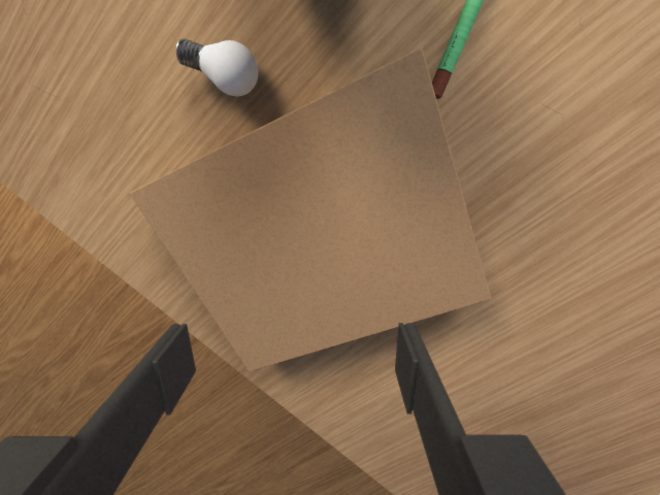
**Question:** From the bulb located at (221, 64), how far is the spot at pixel (262, 100)? Measure in millimetres. Digits only.
**Answer:** 34

**Question:** How far does the bulb located at (221, 64) lie from the point of view of this shot? Measure in millimetres. Digits only.
**Answer:** 160

**Question:** Compute the depth of the box located at (325, 221) in camera coordinates. Measure in millimetres. Digits only.
**Answer:** 183

